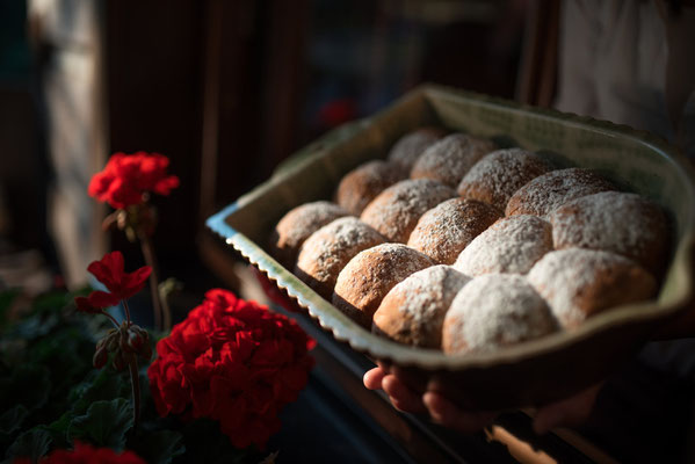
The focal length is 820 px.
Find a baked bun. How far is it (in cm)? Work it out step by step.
Position in the image: (588, 283)
Edges: (530, 283), (656, 282)
Size in the image = √((656 − 530)² + (283 − 282)²) = 126 px
Physical size ≈ 6.0 cm
Distance from the camera = focal length × physical size / size in the image = 820 × 6.0 / 126 = 39.0 cm
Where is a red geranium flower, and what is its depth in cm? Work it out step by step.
Position in the image: (231, 367)
Edges: (147, 371), (312, 363)
Size in the image = √((312 − 147)² + (371 − 363)²) = 165 px
Physical size ≈ 9.6 cm
Distance from the camera = focal length × physical size / size in the image = 820 × 9.6 / 165 = 47.7 cm
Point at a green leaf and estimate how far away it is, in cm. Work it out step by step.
Position in the image: (103, 423)
Edges: (67, 435), (131, 414)
Size in the image = √((131 − 67)² + (435 − 414)²) = 67 px
Physical size ≈ 3.7 cm
Distance from the camera = focal length × physical size / size in the image = 820 × 3.7 / 67 = 45.3 cm
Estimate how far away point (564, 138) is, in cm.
50.9
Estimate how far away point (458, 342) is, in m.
0.401
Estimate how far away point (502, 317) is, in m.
0.394
